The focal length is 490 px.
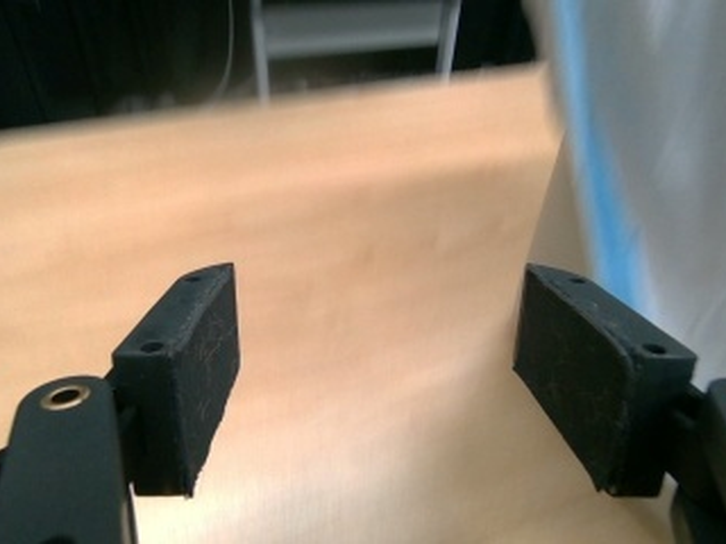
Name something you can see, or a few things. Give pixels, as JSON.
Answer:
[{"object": "bag", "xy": [713, 171]}]

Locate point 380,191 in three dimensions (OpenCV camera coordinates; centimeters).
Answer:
(1.2, -5.7, 35.3)

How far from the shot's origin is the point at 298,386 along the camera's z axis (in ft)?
0.728

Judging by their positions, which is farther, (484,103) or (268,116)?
(484,103)

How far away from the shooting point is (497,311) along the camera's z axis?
0.879ft

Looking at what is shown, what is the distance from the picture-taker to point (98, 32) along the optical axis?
1.676 meters

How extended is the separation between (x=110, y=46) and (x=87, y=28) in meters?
0.087

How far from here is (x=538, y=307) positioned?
9.5 cm

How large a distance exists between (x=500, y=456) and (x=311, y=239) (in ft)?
0.540

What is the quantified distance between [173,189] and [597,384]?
0.319 meters

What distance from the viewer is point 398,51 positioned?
2.045 m

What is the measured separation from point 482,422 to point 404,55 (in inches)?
82.33

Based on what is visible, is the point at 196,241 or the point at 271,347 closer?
the point at 271,347

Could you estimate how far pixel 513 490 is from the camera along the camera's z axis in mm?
194

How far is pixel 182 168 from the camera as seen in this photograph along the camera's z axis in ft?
1.178

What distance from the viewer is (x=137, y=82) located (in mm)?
1821

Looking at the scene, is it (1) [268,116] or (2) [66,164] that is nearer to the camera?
(2) [66,164]

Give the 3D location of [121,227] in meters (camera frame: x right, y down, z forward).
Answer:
(-0.153, -0.028, 0.301)
